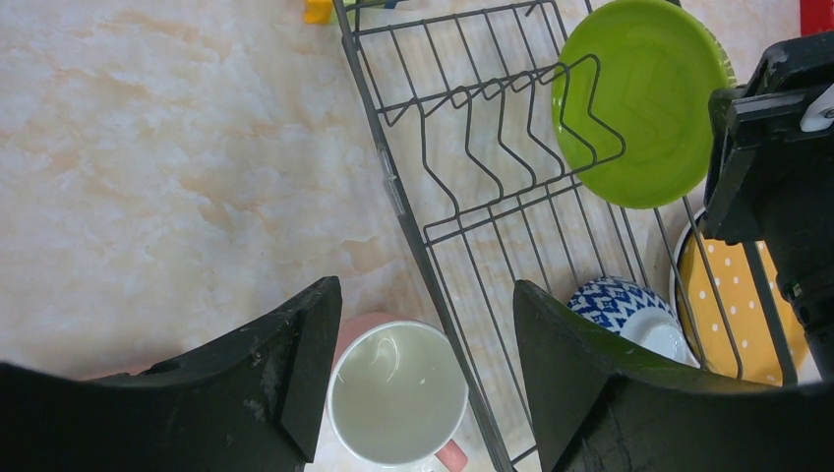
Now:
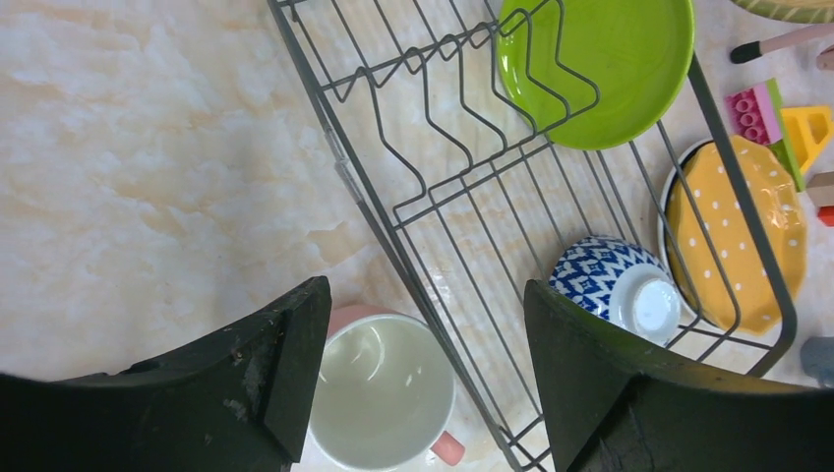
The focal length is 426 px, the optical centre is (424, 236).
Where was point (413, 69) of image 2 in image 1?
[457, 104]
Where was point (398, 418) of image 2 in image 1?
[409, 422]
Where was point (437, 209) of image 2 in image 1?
[463, 234]
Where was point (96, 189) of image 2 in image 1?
[164, 179]
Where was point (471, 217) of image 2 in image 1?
[494, 246]
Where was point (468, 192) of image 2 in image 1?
[494, 221]
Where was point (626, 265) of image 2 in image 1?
[639, 306]
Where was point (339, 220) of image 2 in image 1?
[373, 234]
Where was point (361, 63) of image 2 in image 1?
[411, 93]
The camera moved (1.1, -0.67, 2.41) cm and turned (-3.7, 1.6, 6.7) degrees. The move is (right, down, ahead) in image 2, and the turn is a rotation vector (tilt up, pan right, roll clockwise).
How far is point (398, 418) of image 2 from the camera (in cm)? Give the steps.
Same point in image 1: (409, 422)
Lens distortion: small
With the camera's turn undone = (409, 422) rotated by (3.7, -1.6, -6.7) degrees = (417, 391)
Shift in y = 391 - 418 = -27 px
Pixels from centre = 391 - 236 = 155 px
Depth = (focal length * move down - pixels from centre * move ahead) / shift = (426 * (-0.67) - 155 * 2.41) / (-27) = (-285.42 - 373.55) / (-27) = -658.97 / (-27) = 24.4 cm
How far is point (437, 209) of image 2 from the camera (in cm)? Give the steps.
Same point in image 1: (463, 234)
Lens distortion: small
With the camera's turn undone = (463, 234) rotated by (3.7, -1.6, -6.7) degrees = (449, 203)
Shift in x = 449 - 437 = 12 px
Pixels from centre = 449 - 424 = 25 px
Depth = (focal length * move right - pixels from centre * move ahead) / shift = (426 * 1.1 - 25 * 2.41) / 12 = (468.6 - 60.25) / 12 = 408.35 / 12 = 34.0 cm
